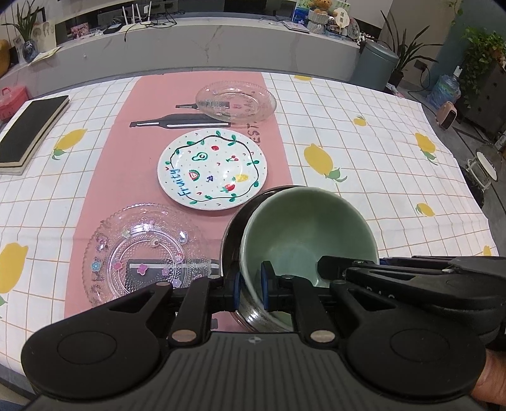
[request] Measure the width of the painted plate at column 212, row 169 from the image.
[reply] ~0.152m
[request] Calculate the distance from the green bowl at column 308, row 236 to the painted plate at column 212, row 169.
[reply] ~0.186m
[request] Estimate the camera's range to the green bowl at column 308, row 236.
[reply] ~0.181m
